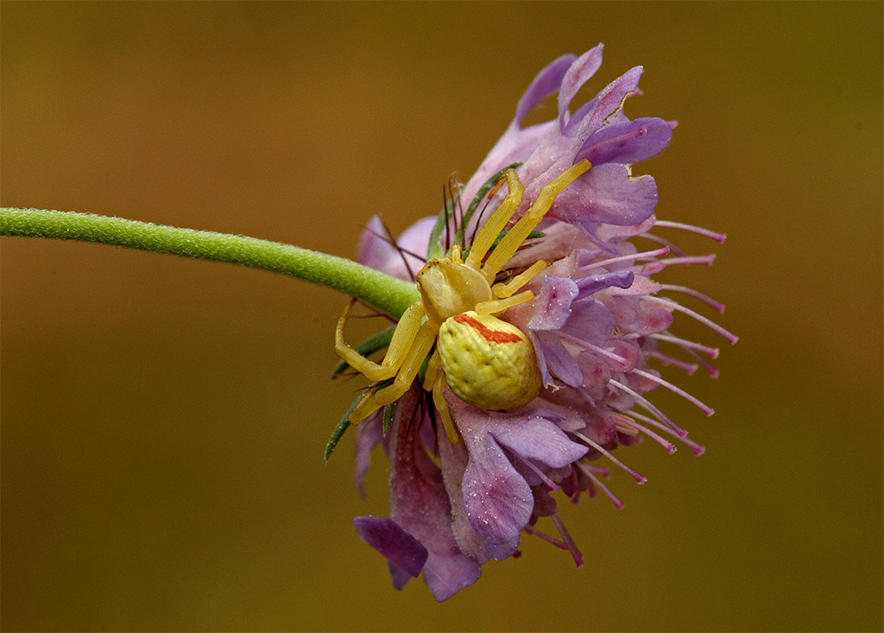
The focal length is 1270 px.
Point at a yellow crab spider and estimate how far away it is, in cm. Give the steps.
Location: (465, 321)
Endpoints: (359, 421), (584, 159)
Size in pixels = √((584 - 359)² + (421 - 159)²) = 345 px
Physical size ≈ 1.3 cm
Depth = focal length · physical size / size in pixels = 1270 · 1.3 / 345 = 4.8 cm
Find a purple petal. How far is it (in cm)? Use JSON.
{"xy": [426, 502], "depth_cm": 4.9}
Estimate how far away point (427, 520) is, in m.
0.049
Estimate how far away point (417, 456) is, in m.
0.050
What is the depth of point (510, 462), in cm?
4.5
